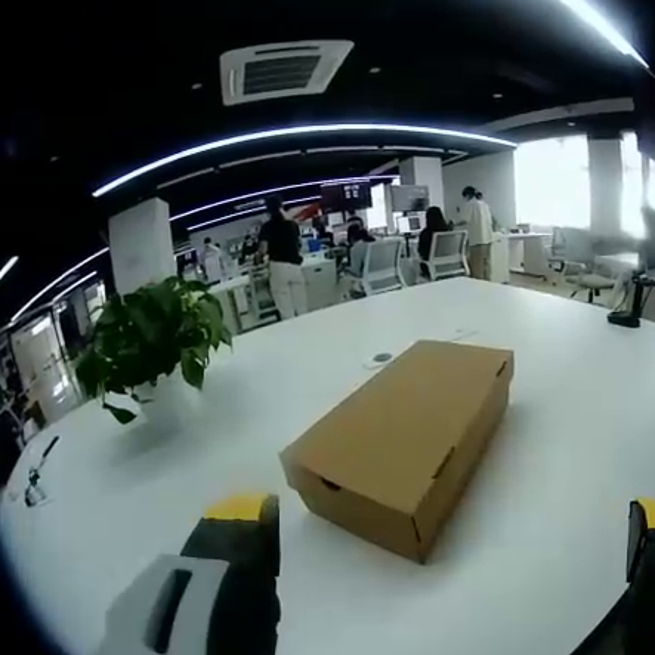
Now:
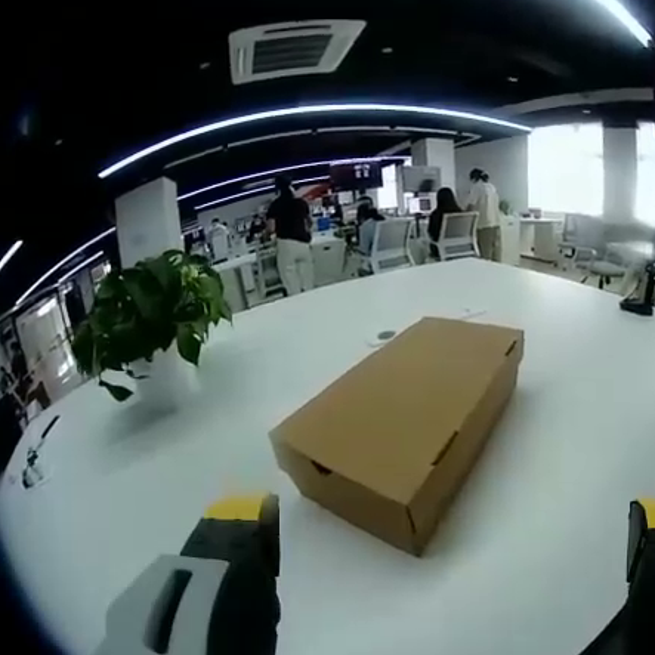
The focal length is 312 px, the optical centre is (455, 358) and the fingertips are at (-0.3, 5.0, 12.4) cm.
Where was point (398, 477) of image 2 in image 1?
[402, 490]
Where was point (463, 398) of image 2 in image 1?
[459, 416]
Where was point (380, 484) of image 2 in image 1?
[386, 497]
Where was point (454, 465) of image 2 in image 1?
[453, 477]
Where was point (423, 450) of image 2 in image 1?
[424, 465]
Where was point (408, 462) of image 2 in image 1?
[411, 476]
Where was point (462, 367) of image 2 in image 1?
[456, 388]
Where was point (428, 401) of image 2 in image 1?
[426, 421]
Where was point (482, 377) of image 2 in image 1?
[476, 396]
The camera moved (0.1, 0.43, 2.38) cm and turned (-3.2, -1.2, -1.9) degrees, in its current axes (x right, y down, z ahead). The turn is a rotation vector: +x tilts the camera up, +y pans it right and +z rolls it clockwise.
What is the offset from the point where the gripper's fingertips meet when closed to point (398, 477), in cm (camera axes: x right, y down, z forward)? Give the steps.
In image 1: (402, 490)
Lens distortion: small
Without the rotation = (402, 490) rotated by (3.2, 1.2, 1.9) degrees = (406, 468)
Disparity in y = 468 - 477 = -9 px, too small to triangulate
Depth by eye ~ 20.7 cm
Right of the camera ~ -4.0 cm
Down from the camera ~ 8.4 cm
Offset = (right, down, depth) - fingertips = (-4.0, 8.4, 20.7) - (-0.3, 5.0, 12.4) = (-3.7, 3.4, 8.3) cm
If I closed now, would that point be between the fingertips? no
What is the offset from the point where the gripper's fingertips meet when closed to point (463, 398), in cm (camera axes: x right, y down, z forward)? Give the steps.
In image 1: (459, 416)
Lens distortion: small
Without the rotation = (459, 416) rotated by (3.2, 1.2, 1.9) degrees = (464, 398)
Disparity in x = 464 - 463 = 1 px, too small to triangulate
Depth by eye ~ 28.8 cm
Right of the camera = (x - centre x) * depth / focal length = (463 - 455) * 28.8 / 312 = 0.7 cm
Down from the camera = (y - centre y) * depth / focal length = (398 - 358) * 28.8 / 312 = 3.7 cm
Offset = (right, down, depth) - fingertips = (0.7, 3.7, 28.8) - (-0.3, 5.0, 12.4) = (1.0, -1.3, 16.4) cm
If I closed now, would that point be between the fingertips? no
